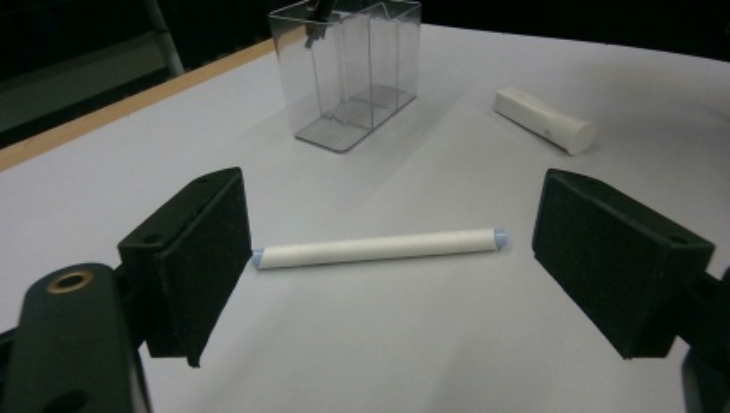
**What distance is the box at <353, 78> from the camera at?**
28.0 cm.

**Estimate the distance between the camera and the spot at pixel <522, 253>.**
21.6 cm.

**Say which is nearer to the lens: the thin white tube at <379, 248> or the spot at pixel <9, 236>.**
The thin white tube at <379, 248>.

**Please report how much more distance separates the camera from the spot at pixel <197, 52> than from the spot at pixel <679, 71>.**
151.0 cm.

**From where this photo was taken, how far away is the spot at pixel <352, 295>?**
20.3 cm.

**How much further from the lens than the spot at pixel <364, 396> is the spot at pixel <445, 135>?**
15.8 cm.

